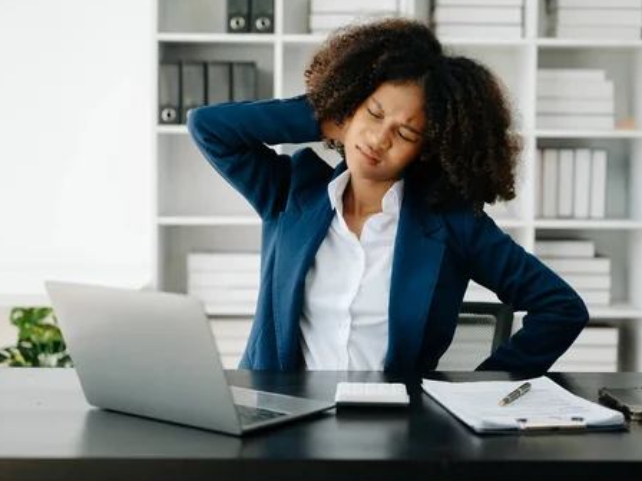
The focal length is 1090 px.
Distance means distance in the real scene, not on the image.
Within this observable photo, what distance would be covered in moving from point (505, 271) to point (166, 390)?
92 centimetres

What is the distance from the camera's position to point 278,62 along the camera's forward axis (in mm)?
3916

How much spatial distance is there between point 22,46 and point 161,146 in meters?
0.71

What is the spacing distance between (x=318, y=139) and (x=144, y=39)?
6.92 feet

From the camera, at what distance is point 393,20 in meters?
2.28

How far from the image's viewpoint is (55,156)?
422 cm

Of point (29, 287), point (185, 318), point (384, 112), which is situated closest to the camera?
point (185, 318)

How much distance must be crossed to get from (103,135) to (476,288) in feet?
5.08

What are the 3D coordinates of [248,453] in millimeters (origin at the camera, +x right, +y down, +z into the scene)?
(-95, 278, 1423)

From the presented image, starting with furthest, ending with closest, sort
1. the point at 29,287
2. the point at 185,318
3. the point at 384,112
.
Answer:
the point at 29,287 > the point at 384,112 > the point at 185,318

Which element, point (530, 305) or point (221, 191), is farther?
point (221, 191)

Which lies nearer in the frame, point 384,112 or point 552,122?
point 384,112

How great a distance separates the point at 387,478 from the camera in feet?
4.55

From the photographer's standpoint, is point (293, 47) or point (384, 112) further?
point (293, 47)

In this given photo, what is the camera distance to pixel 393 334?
211cm

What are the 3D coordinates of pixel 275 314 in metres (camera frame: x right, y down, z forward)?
(-0.09, 0.15, 2.16)

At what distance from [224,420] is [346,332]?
68 centimetres

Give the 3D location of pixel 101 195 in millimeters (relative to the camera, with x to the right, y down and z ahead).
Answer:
(-856, -176, 4234)

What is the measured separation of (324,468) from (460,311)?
1136mm

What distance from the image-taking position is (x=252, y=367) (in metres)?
2.22

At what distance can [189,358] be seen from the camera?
1488 millimetres

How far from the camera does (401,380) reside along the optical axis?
1.86 m

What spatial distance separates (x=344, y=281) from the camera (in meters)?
2.19
